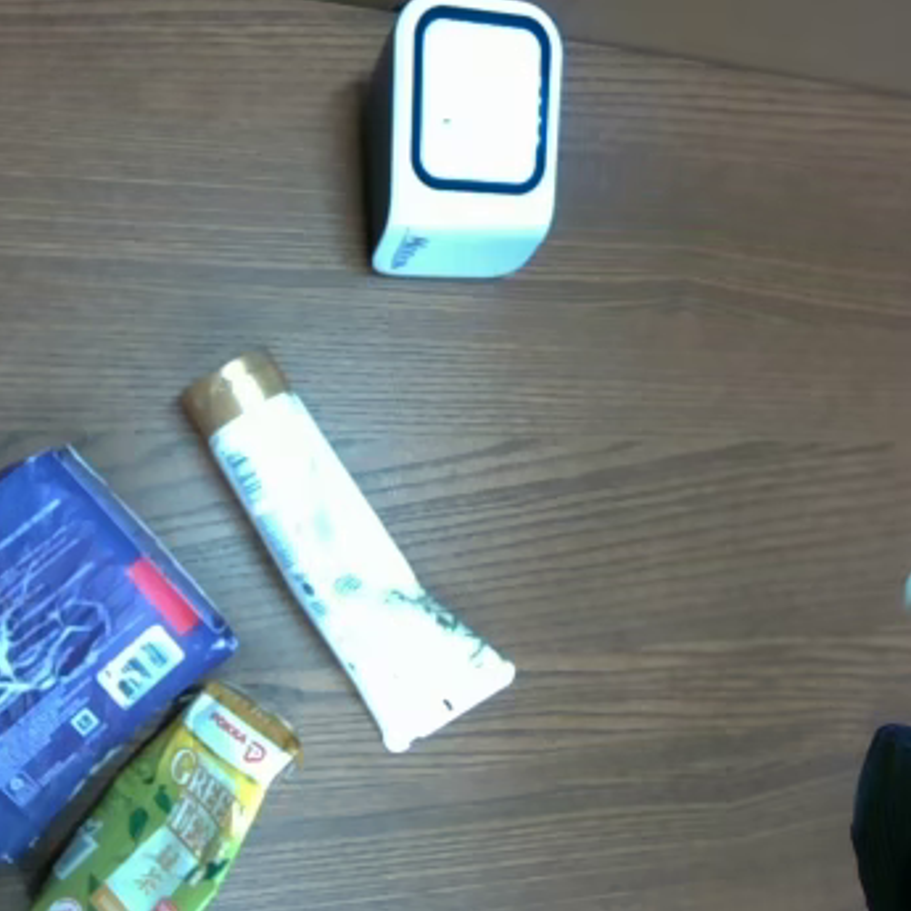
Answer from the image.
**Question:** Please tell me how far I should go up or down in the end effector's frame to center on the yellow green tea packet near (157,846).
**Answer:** It's 23 centimeters down in the gripper's frame.

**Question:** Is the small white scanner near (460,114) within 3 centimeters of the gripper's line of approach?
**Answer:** No

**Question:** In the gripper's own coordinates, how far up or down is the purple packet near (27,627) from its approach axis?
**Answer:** For the arm to point straight at the purple packet near (27,627), its up/down shift in the end effector's frame is 14 centimeters down.

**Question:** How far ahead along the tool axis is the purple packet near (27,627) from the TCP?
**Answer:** 21 centimeters ahead.

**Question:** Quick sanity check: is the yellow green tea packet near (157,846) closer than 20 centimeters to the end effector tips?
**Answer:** No

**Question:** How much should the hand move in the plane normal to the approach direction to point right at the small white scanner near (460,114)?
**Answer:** It's 3 centimeters to the right and 4 centimeters up in the gripper's frame.

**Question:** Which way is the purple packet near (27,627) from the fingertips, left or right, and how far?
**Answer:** I'd say 15 centimeters to the left.

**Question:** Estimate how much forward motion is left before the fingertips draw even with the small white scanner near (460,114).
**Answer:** Roughly 38 centimeters.

